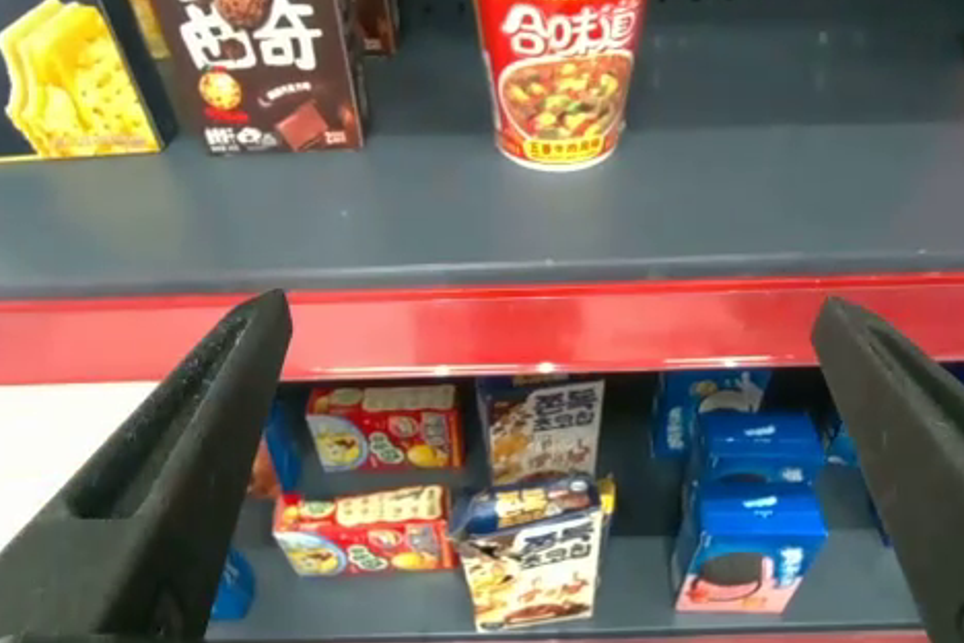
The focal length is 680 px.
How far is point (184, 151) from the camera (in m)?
0.380
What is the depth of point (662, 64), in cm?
44.4
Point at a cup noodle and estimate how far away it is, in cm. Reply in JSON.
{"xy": [557, 62], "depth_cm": 30.6}
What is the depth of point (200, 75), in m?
0.341
